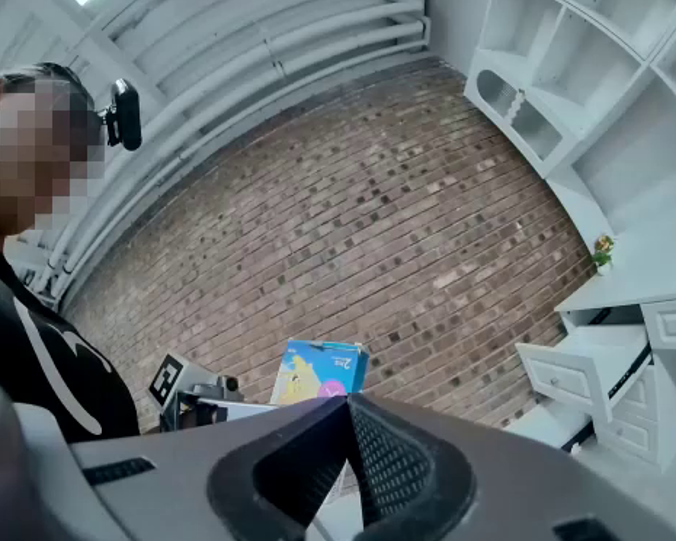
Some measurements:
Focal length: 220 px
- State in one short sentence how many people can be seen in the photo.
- There is one person in view.
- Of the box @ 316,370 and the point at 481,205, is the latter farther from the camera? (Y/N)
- Y
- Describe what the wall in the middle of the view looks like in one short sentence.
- The wall has a brown brick pattern with some darker bricks.
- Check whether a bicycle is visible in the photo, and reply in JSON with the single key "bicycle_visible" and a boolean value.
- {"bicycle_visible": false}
